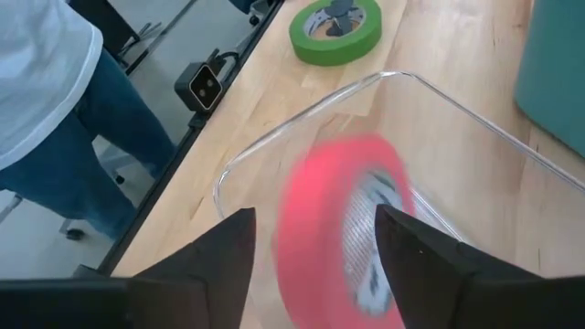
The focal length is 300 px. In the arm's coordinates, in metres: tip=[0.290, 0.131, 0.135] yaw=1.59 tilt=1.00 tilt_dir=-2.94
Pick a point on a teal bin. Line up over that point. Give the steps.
Teal bin: pixel (551, 74)
Going straight down, the gripper lands at: (356, 298)
Offset right in the picture: about 0.162 m
Offset up in the picture: about 0.130 m
Picture right, in the arm's axes = (cos(yaw), sin(yaw)) = (cos(1.59), sin(1.59)) = (-0.019, 1.000)
Picture up, in the arm's axes = (-sin(yaw), cos(yaw)) = (-1.000, -0.019)
Move = offset right * picture right + offset up * picture up = 0.162 * (-0.019, 1.000) + 0.130 * (-1.000, -0.019) = (-0.133, 0.160) m
New position = tip + move = (0.290, 0.131) + (-0.133, 0.160) = (0.157, 0.291) m
Length of the move = sqrt((-0.133)^2 + 0.160^2) = 0.208 m
Lined up before the move (within 0.02 m)? 0.208 >= 0.02, so no
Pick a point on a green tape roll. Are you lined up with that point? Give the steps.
Green tape roll: pixel (338, 50)
Going straight down, the gripper lands at: (356, 298)
Offset right in the picture: about 0.015 m (measured in the arm's xy plane; from this camera angle, the point appears left of the landing spot)
Offset up in the picture: about 0.273 m
Picture right, in the arm's axes = (cos(yaw), sin(yaw)) = (cos(1.59), sin(1.59)) = (-0.019, 1.000)
Picture up, in the arm's axes = (-sin(yaw), cos(yaw)) = (-1.000, -0.019)
Move = offset right * picture right + offset up * picture up = 0.015 * (-0.019, 1.000) + 0.273 * (-1.000, -0.019) = (-0.273, 0.010) m
New position = tip + move = (0.290, 0.131) + (-0.273, 0.010) = (0.017, 0.141) m
Length of the move = sqrt((-0.273)^2 + 0.010^2) = 0.273 m
Lined up (within 0.02 m)? 0.273 >= 0.02, so no
